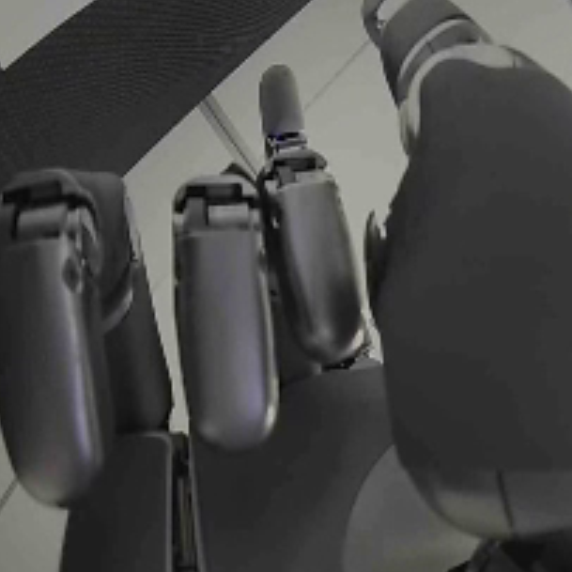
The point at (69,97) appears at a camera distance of 328 millimeters.
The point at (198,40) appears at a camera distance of 496 millimeters.
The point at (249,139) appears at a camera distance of 1272 millimeters.
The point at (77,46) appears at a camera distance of 269 millimeters.
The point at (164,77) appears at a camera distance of 509 millimeters.
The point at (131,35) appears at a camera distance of 328 millimeters.
